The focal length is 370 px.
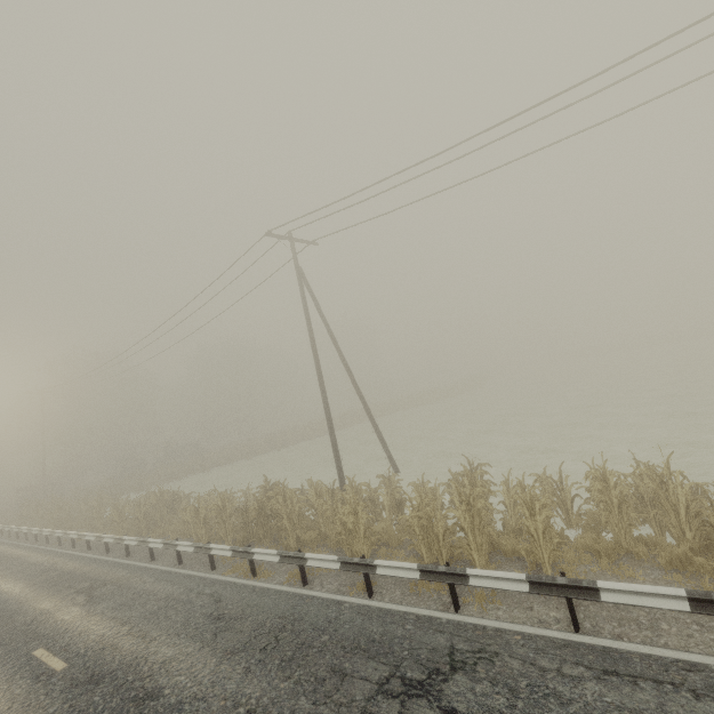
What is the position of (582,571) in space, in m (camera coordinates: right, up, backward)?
(4.46, -4.27, -7.27)

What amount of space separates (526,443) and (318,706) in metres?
18.0

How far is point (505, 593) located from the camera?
716cm

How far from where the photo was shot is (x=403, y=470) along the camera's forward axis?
20.8 metres

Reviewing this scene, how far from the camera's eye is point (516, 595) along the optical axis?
702cm

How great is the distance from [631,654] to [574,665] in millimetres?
801

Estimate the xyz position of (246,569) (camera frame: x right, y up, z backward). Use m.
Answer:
(-3.34, -6.42, -11.00)

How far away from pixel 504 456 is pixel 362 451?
13.1m

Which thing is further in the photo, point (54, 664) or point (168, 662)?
point (54, 664)

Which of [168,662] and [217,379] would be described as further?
[217,379]

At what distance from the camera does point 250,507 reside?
12.8m

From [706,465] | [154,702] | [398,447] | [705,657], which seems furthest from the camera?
[398,447]

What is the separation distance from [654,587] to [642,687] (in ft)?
3.87

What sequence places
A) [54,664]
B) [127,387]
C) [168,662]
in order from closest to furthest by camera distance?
[168,662] → [54,664] → [127,387]

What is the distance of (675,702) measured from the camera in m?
4.24

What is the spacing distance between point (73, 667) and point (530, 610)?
9.22 m

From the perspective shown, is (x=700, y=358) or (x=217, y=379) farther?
(x=217, y=379)
